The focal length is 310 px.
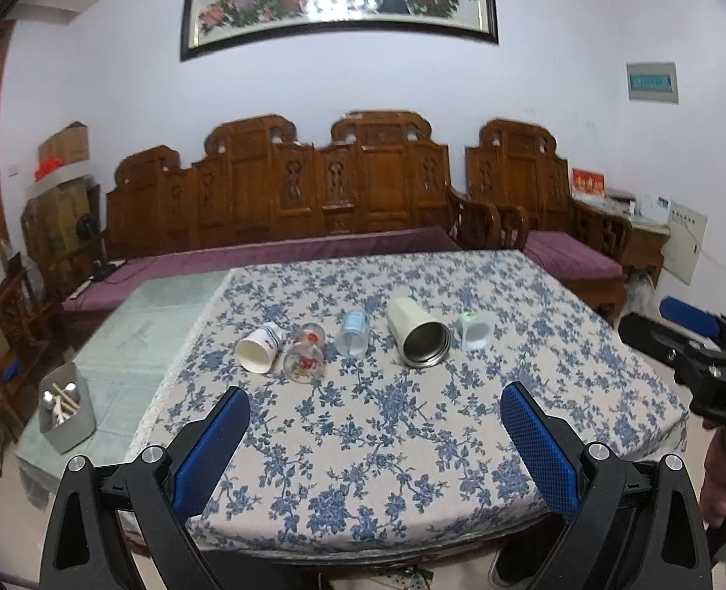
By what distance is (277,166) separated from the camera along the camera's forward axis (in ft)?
4.94

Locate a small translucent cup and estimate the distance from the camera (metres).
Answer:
(473, 331), 0.550 metres

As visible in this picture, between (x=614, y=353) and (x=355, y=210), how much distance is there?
1.34 metres

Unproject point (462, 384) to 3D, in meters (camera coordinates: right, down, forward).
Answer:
(0.165, 0.150, 0.486)

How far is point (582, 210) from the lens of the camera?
1.45 meters

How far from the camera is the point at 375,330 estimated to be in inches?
25.12

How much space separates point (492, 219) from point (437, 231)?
50.2 centimetres

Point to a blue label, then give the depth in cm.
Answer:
(356, 321), 57.1 cm

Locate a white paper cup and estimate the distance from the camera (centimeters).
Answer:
(260,349), 51.2 centimeters

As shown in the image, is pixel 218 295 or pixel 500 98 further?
pixel 500 98

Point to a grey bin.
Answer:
[68,414]

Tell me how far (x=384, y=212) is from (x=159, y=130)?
4.807 feet

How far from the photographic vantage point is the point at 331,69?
1.34m

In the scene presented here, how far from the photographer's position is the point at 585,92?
4.353 ft

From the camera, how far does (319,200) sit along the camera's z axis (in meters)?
1.57

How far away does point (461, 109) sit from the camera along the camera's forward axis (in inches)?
57.05

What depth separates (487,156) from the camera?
152.4 cm

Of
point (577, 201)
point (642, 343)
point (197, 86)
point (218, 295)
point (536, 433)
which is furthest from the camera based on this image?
point (577, 201)

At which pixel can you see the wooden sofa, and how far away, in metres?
(326,193), 1.559 metres

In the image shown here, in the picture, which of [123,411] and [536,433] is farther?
[123,411]

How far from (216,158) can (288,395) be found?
59.69 inches

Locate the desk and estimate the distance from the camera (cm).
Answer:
(387, 462), 36.7 cm

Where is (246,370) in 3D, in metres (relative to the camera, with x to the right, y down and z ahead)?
(-0.216, 0.138, 0.536)
